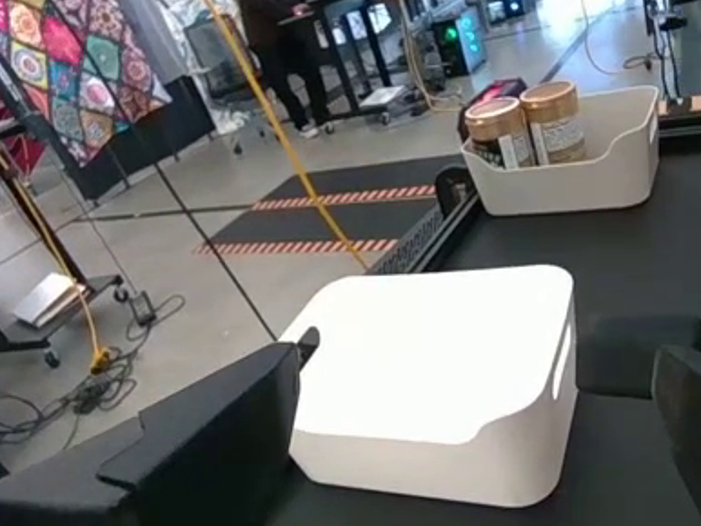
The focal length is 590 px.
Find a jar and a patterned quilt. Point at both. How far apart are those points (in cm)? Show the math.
Jar: at (549, 98), depth: about 58.7 cm
Patterned quilt: at (28, 26), depth: about 415.0 cm
Difference in the image plane: about 336.3 cm
Depth difference = 415.0 - 58.7 = 356.3 cm
Total distance = sqrt(difference in the image plane^2 + depth difference^2) = sqrt(336.3^2 + 356.3^2) = 489.9 cm
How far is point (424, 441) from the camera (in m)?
0.32
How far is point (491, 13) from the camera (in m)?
5.09
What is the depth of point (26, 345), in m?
2.65
